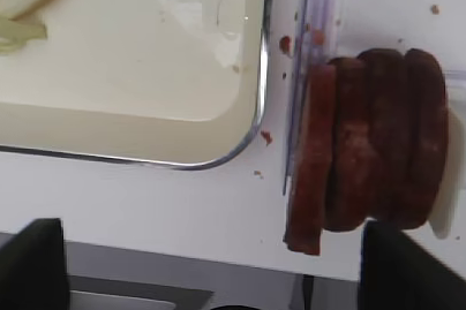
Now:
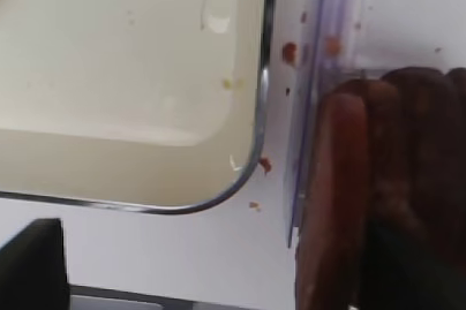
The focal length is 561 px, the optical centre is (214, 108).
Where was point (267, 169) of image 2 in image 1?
[268, 142]
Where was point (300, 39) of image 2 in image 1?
[294, 34]
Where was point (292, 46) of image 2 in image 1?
[287, 39]
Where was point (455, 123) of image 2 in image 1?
[403, 83]
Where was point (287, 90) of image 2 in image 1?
[284, 75]
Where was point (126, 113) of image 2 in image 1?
[156, 94]
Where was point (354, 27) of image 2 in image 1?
[335, 23]
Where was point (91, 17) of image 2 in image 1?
[131, 16]
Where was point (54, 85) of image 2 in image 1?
[100, 71]
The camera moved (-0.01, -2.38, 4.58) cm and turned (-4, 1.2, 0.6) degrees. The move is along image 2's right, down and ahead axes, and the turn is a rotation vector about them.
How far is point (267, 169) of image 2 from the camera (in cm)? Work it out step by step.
Same point in image 1: (268, 142)
Lens distortion: small
Without the rotation = (268, 142) rotated by (4, -1.2, -0.6) degrees = (256, 102)
Disparity in y = 102 - 169 = -67 px
Pixels from centre = 102 - 108 = -6 px
Depth = (focal length * move down - pixels from centre * move ahead) / disparity = (561 * (-2.38) - (-6) * 4.58) / (-67) = (-1335.18 - (-27.48)) / (-67) = -1307.7 / (-67) = 19.5 cm
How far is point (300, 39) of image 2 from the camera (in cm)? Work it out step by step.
Same point in image 1: (294, 34)
Lens distortion: small
Without the rotation = (294, 34) rotated by (4, -1.2, -0.6) degrees = (282, -7)
Disparity in y = -7 - 39 = -46 px
Pixels from centre = -7 - 108 = -115 px
Depth = (focal length * move down - pixels from centre * move ahead) / disparity = (561 * (-2.38) - (-115) * 4.58) / (-46) = (-1335.18 - (-526.7)) / (-46) = -808.48 / (-46) = 17.6 cm
